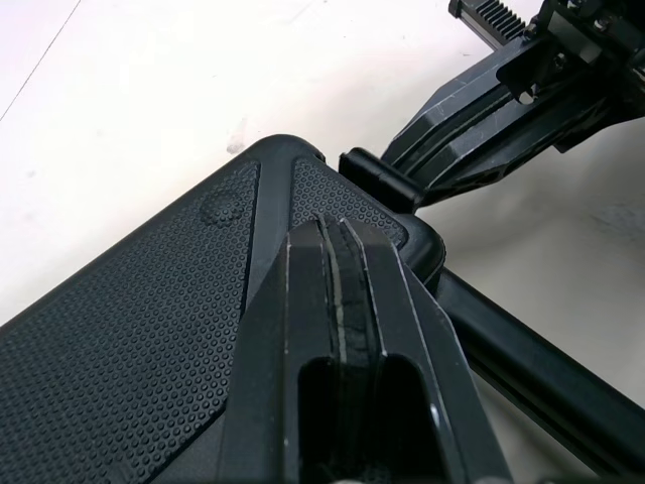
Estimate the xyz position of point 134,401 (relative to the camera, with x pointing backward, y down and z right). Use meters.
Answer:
(-0.084, 0.034, -0.040)

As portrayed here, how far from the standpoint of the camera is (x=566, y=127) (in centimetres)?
12.1

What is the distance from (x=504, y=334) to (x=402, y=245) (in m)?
0.036

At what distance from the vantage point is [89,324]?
3.82 inches

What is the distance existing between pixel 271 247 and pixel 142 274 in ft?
0.113

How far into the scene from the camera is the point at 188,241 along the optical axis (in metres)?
0.104

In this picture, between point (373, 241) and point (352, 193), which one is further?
point (352, 193)

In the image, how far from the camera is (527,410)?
103 millimetres

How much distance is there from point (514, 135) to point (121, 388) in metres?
0.126

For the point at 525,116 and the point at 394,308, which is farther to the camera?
the point at 525,116

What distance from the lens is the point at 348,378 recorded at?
57 mm

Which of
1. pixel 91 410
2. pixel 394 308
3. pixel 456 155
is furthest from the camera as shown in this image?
pixel 456 155

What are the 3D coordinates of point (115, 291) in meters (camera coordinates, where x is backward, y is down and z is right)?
(-0.100, 0.013, -0.053)

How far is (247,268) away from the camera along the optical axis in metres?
0.097

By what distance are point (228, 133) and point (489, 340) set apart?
0.147 meters

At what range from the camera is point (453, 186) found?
11.6cm

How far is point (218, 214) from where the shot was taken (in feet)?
0.354

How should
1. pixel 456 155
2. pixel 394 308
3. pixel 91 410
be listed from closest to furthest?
1. pixel 394 308
2. pixel 91 410
3. pixel 456 155

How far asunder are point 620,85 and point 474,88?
43mm

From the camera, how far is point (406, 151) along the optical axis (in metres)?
0.119

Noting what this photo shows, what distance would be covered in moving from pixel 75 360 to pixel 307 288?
0.219 ft

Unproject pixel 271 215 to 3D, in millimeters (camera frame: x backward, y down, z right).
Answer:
(-104, -7, -13)

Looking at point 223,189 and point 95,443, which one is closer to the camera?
point 95,443
